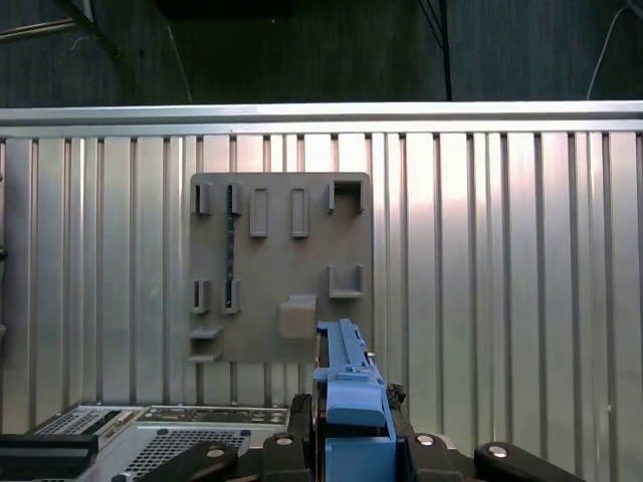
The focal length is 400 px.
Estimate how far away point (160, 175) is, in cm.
46.4
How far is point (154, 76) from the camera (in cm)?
128.4
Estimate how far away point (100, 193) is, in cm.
46.8
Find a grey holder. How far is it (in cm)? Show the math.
Pixel: (284, 238)
Edge pixels: (281, 174), (281, 360)
Apparent size = 360 - 174 = 186 px
True size: about 21.3 cm
Distance from the camera = focal length * true size / apparent size = 400 * 21.3 / 186 = 45.8 cm
